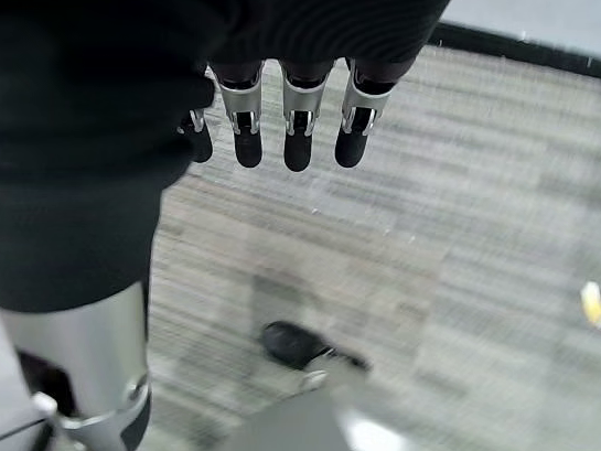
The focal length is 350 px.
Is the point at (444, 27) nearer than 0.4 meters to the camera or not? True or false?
False
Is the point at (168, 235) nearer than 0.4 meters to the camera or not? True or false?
False
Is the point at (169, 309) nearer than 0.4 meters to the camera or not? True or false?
False
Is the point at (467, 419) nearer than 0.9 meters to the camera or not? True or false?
True
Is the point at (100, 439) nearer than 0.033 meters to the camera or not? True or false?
False
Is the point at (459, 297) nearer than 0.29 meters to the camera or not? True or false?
False
